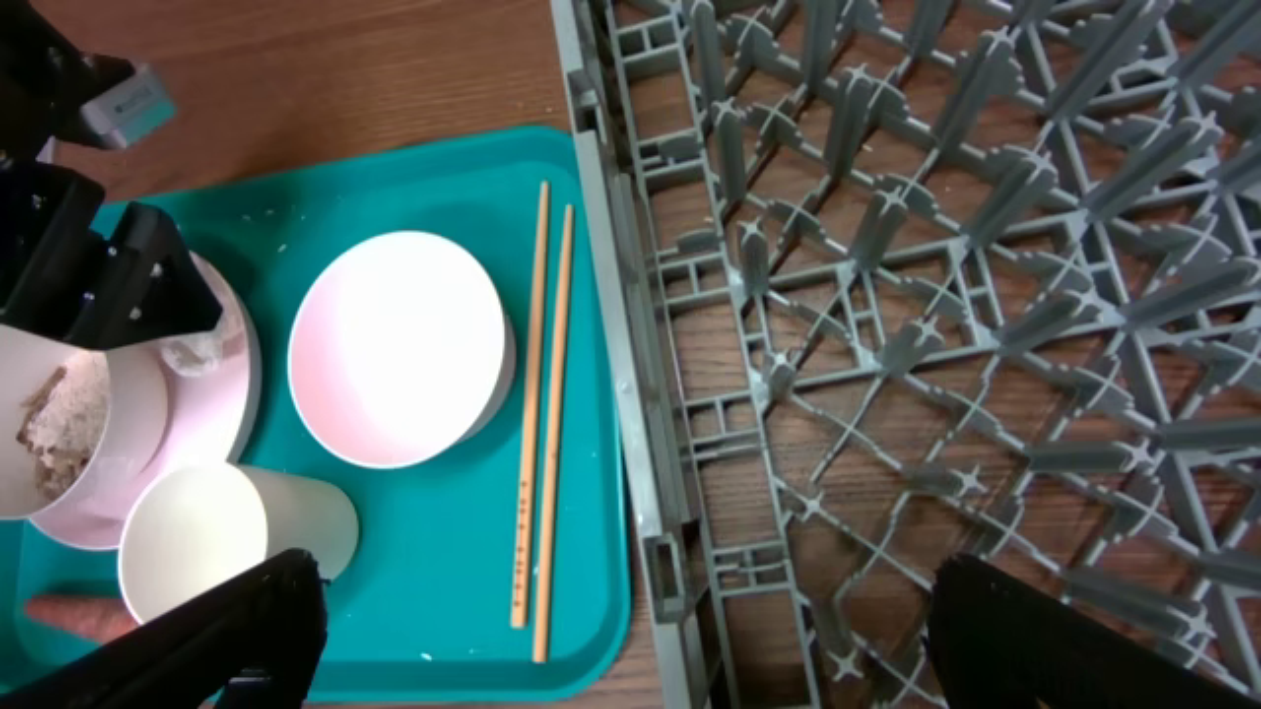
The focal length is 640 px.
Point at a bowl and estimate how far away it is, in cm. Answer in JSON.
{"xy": [400, 341], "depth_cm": 35.9}
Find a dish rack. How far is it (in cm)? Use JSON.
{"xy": [921, 193], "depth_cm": 29.5}
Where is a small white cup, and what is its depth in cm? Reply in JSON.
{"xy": [221, 515], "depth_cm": 28.4}
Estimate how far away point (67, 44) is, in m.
0.275
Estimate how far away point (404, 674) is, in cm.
33.2
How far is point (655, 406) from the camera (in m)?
0.257
